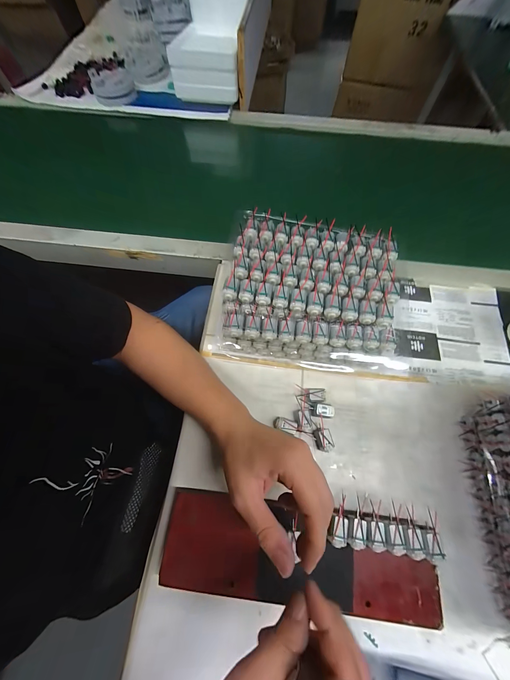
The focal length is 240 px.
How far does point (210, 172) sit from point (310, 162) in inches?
12.13

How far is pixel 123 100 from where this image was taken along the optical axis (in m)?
0.599

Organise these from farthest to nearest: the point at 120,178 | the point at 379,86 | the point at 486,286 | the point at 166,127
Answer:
the point at 379,86, the point at 120,178, the point at 166,127, the point at 486,286

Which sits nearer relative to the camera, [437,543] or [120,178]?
[437,543]

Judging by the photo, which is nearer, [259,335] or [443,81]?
[259,335]

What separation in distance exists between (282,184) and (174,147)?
33.7cm

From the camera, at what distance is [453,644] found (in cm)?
25.5

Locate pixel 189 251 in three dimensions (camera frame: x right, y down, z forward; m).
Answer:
(-0.120, -0.162, 0.439)

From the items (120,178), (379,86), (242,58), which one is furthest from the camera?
(379,86)

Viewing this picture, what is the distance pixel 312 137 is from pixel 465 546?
0.849 metres

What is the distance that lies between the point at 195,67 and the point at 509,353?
85.7cm

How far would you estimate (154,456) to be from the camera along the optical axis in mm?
393

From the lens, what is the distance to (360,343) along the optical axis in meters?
0.308

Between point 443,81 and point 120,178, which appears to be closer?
point 120,178

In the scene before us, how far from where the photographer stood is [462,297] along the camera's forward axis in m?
0.415

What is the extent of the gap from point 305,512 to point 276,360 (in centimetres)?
20.2

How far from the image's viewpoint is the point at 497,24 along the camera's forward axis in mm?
915

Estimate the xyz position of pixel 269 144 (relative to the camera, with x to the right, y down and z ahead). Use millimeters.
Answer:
(40, -535, 655)

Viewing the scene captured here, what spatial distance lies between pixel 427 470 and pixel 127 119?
1002 millimetres

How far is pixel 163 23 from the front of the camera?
603mm

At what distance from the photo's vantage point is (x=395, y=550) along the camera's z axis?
0.252 m

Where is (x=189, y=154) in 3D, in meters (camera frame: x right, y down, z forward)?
(-0.192, -0.545, 0.705)

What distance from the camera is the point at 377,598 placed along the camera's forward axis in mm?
245
